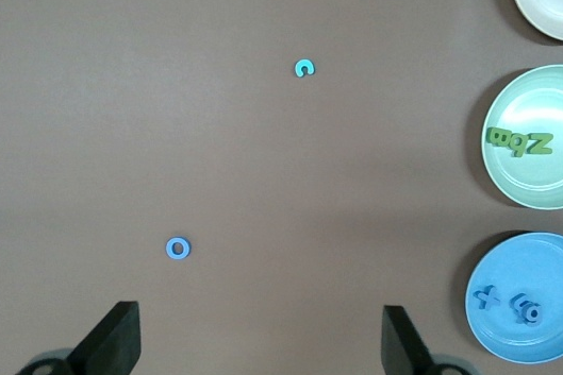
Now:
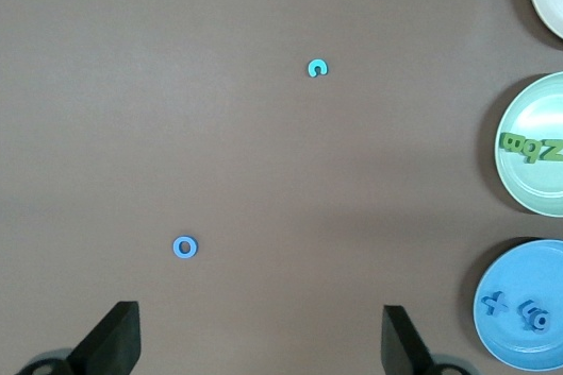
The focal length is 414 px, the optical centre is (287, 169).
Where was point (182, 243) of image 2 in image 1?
[175, 245]
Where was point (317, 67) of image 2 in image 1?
[304, 67]
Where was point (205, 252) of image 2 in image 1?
[199, 253]
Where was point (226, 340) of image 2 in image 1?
[221, 340]
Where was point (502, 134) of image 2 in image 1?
[489, 129]
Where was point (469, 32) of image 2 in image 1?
[453, 29]
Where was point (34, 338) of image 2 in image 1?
[31, 342]
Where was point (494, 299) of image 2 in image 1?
[486, 292]
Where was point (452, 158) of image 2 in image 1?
[440, 154]
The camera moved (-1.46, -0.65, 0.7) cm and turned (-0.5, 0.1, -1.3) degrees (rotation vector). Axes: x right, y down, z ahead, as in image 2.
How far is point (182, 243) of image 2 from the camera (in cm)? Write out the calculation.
In image 1: (175, 245)
Lens distortion: small
With the camera's turn undone = (175, 245) rotated by (0.5, -0.1, 1.3) degrees = (173, 239)
Parallax in x = 173 - 182 = -9 px, too small to triangulate
Estimated depth ~ 58.8 cm
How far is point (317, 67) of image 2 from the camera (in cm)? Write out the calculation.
In image 1: (304, 67)
Lens distortion: small
With the camera's turn undone = (304, 67) rotated by (0.5, -0.1, 1.3) degrees = (306, 64)
Parallax in x = 306 - 317 = -11 px
Pixels from centre = 306 - 287 = 19 px
Depth = (focal length * move right - pixels from centre * move ahead) / parallax = (414 * (-1.46) - 19 * 0.7) / (-11) = (-604.44 - 13.3) / (-11) = -617.74 / (-11) = 56.2 cm
